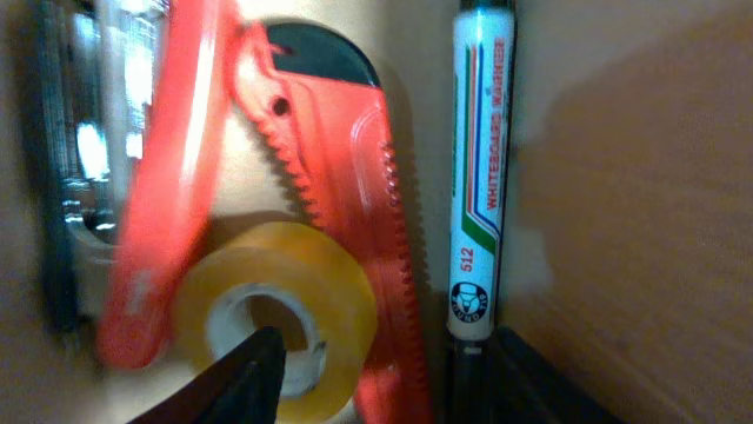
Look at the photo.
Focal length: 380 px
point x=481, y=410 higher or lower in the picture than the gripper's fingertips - Lower.
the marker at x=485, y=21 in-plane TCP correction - Right 0.03 m / up 0.07 m.
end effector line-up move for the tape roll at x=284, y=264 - Left 0.02 m / up 0.02 m.
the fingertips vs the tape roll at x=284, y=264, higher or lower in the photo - Lower.
